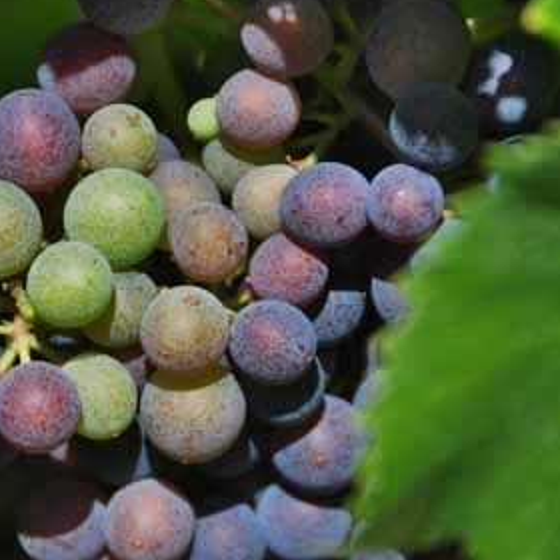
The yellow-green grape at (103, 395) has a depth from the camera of 44.1 cm.
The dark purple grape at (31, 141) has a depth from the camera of 43.5 cm.
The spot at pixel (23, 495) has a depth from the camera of 46.6 cm.
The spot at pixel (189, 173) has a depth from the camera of 44.6 cm.
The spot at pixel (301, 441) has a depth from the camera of 45.0 cm.
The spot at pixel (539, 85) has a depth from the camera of 43.9 cm.
